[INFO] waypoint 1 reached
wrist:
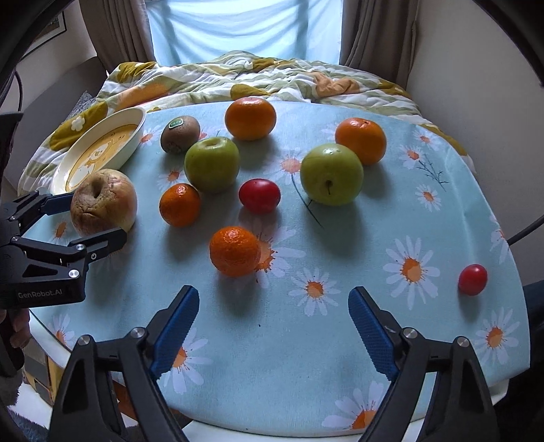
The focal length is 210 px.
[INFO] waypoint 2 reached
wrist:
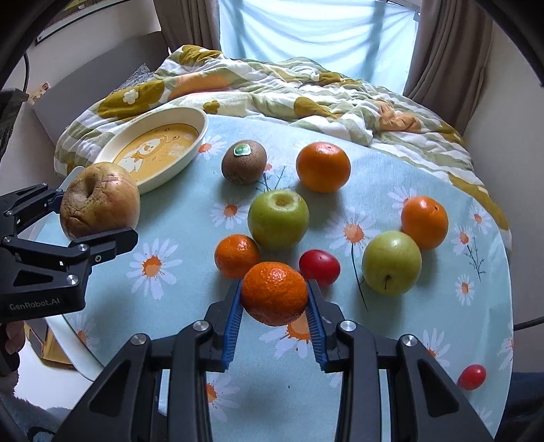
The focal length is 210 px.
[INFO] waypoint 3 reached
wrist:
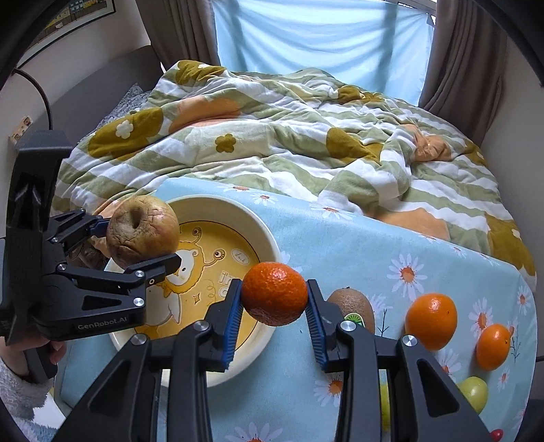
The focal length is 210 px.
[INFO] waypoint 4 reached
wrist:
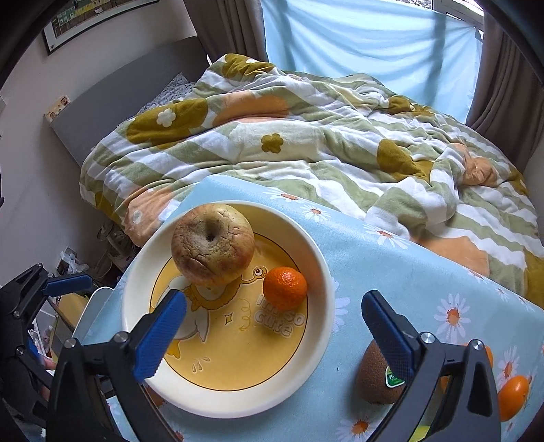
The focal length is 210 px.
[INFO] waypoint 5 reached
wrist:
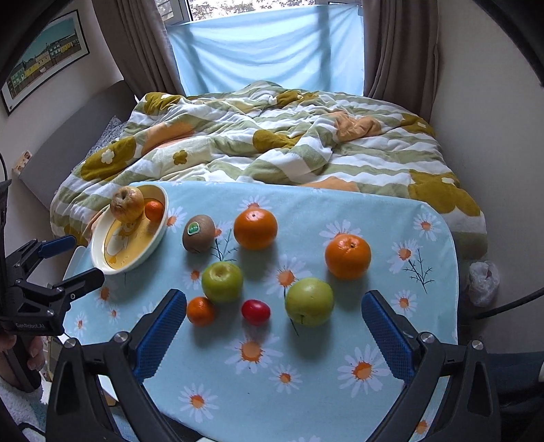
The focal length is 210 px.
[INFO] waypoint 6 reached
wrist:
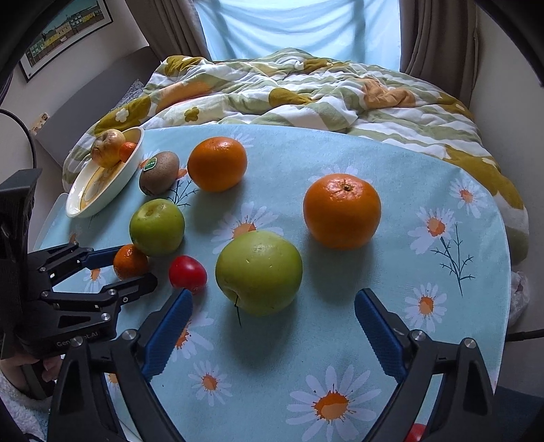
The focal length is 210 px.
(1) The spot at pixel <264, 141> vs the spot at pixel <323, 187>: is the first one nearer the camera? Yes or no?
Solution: no
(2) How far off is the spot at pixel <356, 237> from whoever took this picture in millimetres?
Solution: about 130 mm
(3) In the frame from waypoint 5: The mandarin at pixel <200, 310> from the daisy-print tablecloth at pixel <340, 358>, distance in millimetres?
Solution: about 174 mm
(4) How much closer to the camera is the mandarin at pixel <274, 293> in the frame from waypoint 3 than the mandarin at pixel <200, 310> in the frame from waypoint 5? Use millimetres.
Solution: 125 mm
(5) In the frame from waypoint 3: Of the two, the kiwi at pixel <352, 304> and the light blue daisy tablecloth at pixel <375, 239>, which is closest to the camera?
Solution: the kiwi
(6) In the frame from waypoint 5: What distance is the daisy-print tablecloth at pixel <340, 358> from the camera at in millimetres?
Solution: about 194 mm
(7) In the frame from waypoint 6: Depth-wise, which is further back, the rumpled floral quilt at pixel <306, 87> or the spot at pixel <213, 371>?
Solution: the rumpled floral quilt at pixel <306, 87>
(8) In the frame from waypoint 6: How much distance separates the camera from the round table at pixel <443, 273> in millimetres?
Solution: about 128 mm
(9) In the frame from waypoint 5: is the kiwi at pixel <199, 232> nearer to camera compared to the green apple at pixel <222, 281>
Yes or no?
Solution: no
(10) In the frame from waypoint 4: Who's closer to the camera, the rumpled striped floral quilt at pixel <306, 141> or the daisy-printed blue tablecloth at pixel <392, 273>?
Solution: the daisy-printed blue tablecloth
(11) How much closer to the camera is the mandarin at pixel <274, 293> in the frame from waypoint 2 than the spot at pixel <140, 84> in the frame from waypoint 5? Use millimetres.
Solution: 1016 mm
